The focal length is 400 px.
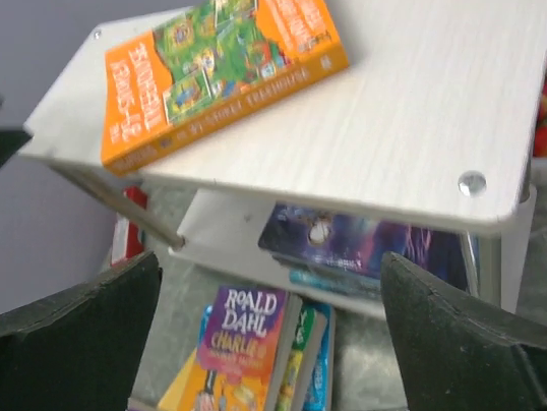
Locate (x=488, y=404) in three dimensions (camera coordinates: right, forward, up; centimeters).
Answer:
(3.8, 6.8, -3.5)

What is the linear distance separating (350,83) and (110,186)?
1.253 feet

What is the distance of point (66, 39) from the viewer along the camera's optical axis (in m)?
0.77

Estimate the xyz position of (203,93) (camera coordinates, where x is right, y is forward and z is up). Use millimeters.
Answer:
(-50, 289, 80)

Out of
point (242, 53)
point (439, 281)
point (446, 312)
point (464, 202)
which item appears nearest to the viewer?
point (446, 312)

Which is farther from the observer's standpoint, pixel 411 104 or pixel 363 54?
pixel 363 54

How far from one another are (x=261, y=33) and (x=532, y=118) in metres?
0.19

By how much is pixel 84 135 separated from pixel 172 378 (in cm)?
40.8

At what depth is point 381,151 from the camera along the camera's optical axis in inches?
8.78

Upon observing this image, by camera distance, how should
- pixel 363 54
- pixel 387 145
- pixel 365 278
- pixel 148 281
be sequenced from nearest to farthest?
pixel 148 281 → pixel 387 145 → pixel 363 54 → pixel 365 278

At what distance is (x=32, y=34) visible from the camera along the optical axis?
720mm

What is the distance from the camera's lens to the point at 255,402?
45.1cm

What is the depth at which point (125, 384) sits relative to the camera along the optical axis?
117 mm

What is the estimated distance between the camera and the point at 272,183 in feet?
0.81

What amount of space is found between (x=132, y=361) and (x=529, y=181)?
447 mm

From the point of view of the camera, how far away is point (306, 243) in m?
0.42

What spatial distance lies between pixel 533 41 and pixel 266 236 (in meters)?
0.30

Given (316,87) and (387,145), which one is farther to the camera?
(316,87)

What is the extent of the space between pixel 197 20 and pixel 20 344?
32.4 centimetres

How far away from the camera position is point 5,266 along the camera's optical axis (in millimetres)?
704

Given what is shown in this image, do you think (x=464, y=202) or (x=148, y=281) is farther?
(x=464, y=202)

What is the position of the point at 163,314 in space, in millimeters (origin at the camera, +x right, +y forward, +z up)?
(-190, 689, -189)

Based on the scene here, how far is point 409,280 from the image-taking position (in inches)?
4.44
